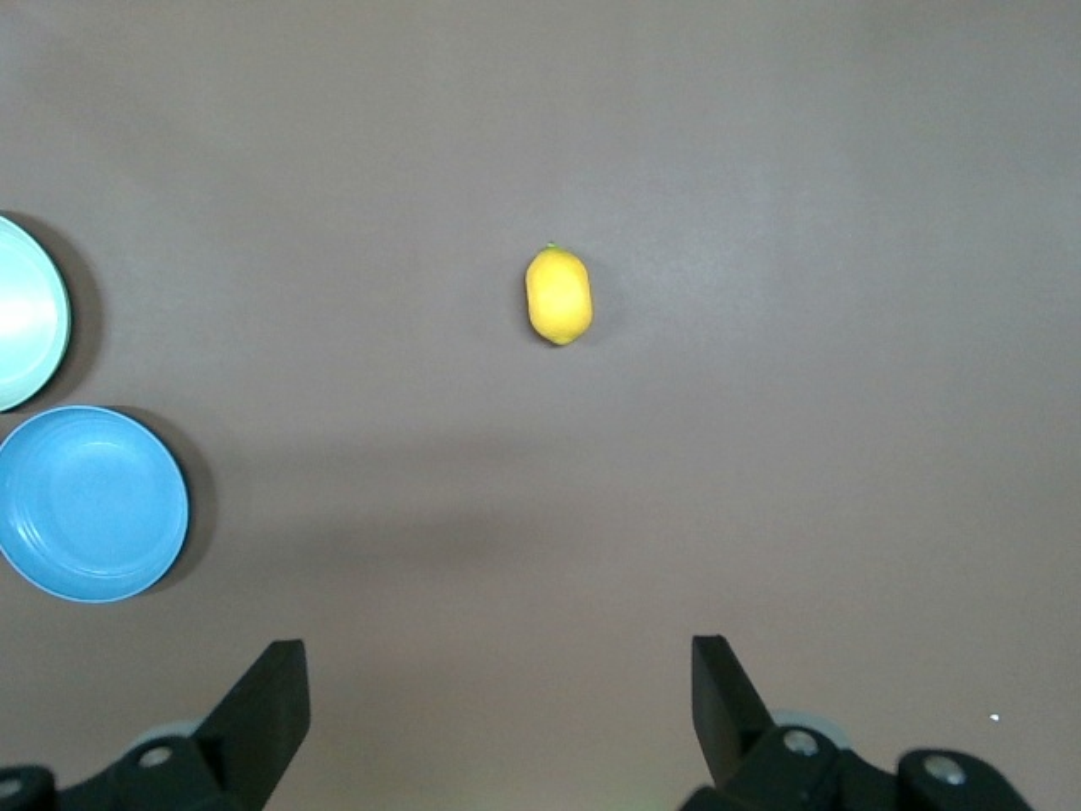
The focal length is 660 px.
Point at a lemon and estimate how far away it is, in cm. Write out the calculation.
Pixel: (558, 279)
Opposite edges: (552, 243), (564, 344)
Span in the image = √((564 − 552)² + (344 − 243)²) = 102 px
True span ≈ 9.0 cm
Distance from the camera = focal length × true span / span in the image = 660 × 9.0 / 102 = 58.2 cm
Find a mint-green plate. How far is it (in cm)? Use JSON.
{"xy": [36, 311], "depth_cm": 62.8}
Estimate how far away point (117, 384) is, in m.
0.645
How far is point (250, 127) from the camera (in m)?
0.616
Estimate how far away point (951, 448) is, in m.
0.630
